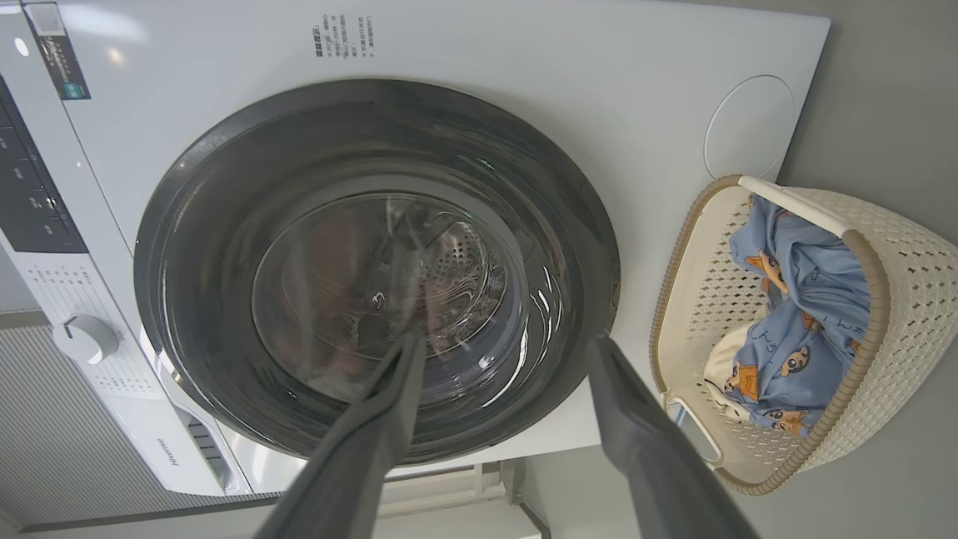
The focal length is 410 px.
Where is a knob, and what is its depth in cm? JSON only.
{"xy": [84, 336], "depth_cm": 40.0}
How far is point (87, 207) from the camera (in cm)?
34.8
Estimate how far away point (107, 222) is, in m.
0.357
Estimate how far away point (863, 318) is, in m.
0.326
